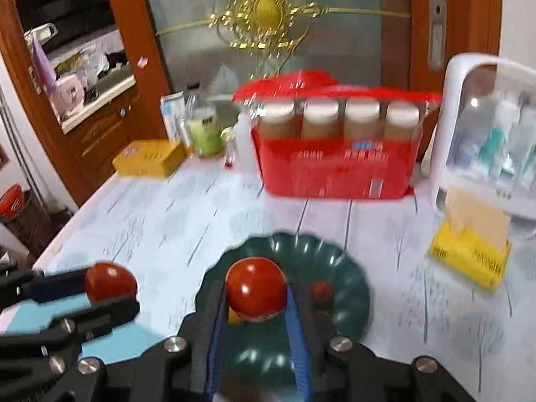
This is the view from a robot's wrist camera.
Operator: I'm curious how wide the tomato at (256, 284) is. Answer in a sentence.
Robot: The tomato at (256, 284) has a width of 2.5 cm.
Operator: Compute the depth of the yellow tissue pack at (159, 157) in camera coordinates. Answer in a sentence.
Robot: The estimated depth of the yellow tissue pack at (159, 157) from the camera is 66.4 cm.
